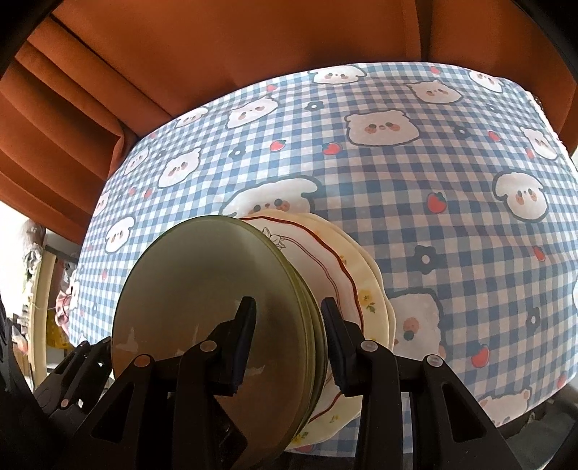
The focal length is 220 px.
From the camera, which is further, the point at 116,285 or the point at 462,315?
the point at 116,285

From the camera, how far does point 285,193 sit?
24.7 centimetres

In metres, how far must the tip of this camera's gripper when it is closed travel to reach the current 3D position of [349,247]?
0.065

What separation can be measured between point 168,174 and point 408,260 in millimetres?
394

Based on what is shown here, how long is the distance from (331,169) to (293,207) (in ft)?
0.210

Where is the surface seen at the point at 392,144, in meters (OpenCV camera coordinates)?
(0.129, -0.128, 0.230)

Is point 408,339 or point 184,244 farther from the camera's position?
point 408,339

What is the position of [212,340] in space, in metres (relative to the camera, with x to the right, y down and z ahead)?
(-0.029, 0.036, 0.077)

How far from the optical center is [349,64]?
0.307 meters

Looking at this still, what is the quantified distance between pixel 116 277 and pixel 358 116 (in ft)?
1.518

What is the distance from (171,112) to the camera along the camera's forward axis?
42.5 centimetres

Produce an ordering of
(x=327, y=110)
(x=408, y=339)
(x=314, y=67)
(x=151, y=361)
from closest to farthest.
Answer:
(x=151, y=361) < (x=408, y=339) < (x=327, y=110) < (x=314, y=67)

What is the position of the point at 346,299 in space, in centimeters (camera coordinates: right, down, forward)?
(3.9, 3.4, 14.2)

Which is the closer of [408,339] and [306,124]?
[408,339]

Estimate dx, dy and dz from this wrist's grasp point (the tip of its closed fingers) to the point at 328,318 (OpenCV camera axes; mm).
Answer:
(17, -6, -36)

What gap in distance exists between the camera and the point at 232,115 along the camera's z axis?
35.3 cm

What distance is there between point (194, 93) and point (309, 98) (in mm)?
280

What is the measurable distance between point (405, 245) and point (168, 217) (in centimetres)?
31.5

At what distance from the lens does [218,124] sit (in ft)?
1.172

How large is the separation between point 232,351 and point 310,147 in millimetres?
258

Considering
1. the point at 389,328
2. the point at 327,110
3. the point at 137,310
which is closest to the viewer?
the point at 137,310

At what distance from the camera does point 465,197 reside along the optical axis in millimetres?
179

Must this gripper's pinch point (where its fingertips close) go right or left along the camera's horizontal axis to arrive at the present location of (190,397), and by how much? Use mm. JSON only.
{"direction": "left", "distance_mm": 29}

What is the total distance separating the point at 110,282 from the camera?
305 mm

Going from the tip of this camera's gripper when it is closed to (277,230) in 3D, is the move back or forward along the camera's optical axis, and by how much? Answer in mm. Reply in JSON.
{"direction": "forward", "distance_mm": 43}

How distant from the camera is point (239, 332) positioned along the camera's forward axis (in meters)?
0.082

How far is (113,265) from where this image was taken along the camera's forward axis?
1.039 feet
